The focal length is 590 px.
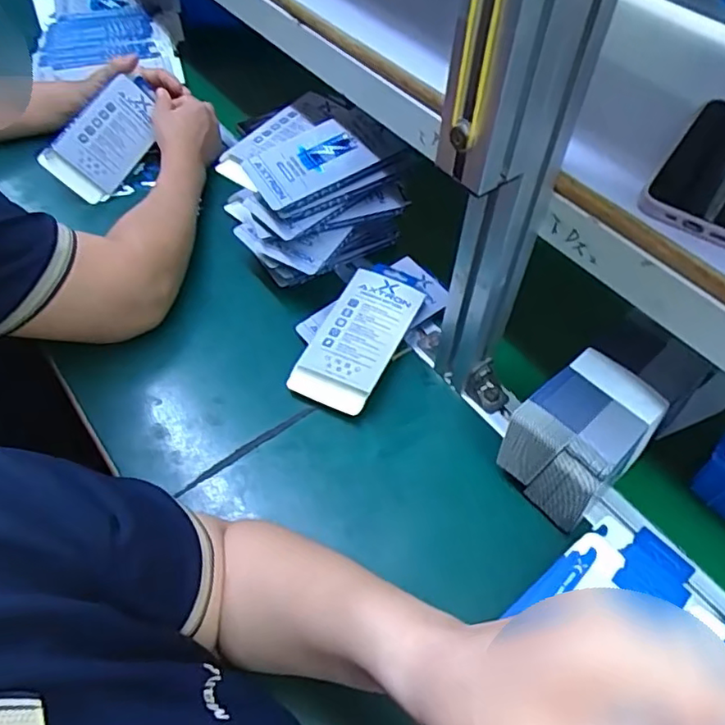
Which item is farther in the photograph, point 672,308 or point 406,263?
point 406,263

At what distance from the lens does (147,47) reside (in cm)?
89.8

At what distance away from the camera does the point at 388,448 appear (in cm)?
54.0

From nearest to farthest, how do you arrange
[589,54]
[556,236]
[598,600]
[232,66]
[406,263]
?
[598,600], [589,54], [556,236], [406,263], [232,66]

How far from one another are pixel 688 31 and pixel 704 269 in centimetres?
25.7

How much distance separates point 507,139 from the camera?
33.9 cm

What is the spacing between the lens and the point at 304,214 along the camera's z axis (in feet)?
1.876

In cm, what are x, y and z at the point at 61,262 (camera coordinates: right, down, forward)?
(-26.2, -8.7, 51.4)

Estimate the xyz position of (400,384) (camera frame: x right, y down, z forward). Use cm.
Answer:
(3.7, 2.1, 57.9)

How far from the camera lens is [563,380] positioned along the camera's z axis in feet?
1.544

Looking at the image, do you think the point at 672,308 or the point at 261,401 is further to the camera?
the point at 261,401

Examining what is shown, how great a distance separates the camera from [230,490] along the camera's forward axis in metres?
0.511

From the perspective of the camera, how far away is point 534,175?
1.236 ft

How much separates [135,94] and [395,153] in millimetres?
381

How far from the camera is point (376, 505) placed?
1.702 ft

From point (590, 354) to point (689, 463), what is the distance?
16.3 cm

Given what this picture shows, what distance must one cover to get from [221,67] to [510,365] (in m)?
0.819

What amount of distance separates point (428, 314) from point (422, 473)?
0.170 m

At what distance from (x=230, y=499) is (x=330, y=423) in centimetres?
11.2

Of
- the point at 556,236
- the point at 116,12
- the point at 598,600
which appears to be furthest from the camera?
the point at 116,12

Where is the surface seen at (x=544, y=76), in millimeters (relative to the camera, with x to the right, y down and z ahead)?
(98, -154, 318)

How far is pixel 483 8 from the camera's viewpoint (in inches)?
11.24

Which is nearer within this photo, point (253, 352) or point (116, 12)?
point (253, 352)
